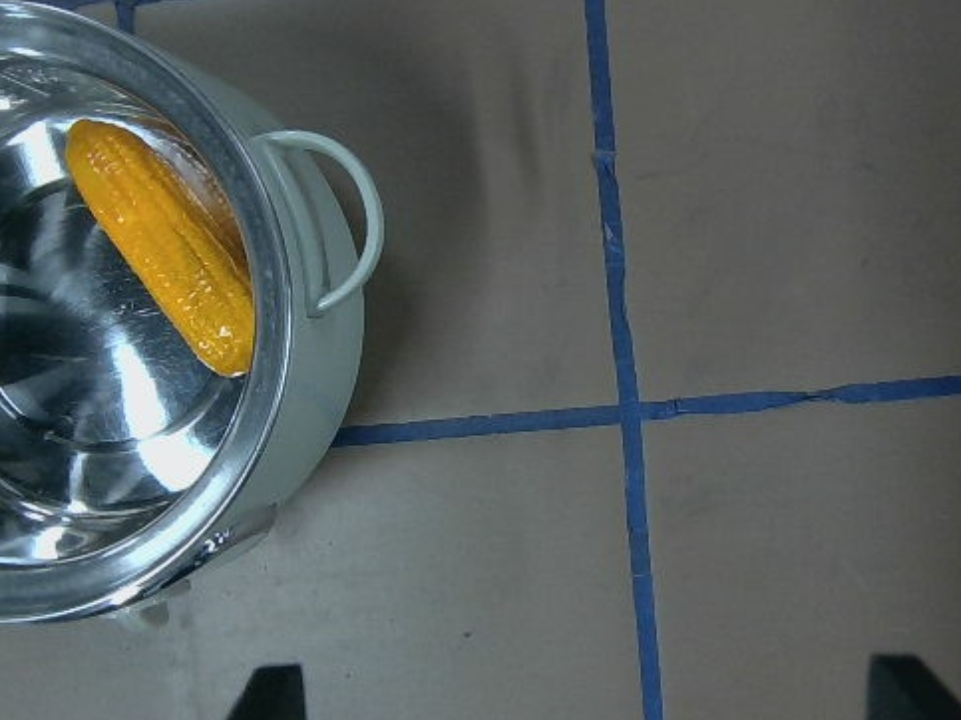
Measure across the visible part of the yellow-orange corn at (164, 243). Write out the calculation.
True size ≈ 4.2 cm
Edge pixels: (133, 267), (210, 210)
Size in pixels = √((210 − 133)² + (267 − 210)²) = 96 px
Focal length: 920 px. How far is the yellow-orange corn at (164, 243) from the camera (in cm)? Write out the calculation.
Depth = focal length × true size ÷ size in pixels = 920 × 4.2 ÷ 96 = 40.2 cm
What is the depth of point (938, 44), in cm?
45.6
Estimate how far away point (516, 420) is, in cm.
47.5
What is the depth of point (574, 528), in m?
0.476
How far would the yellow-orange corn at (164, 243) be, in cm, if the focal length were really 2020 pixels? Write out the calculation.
Depth = focal length × true size ÷ size in pixels = 2020 × 4.2 ÷ 96 = 88.4 cm
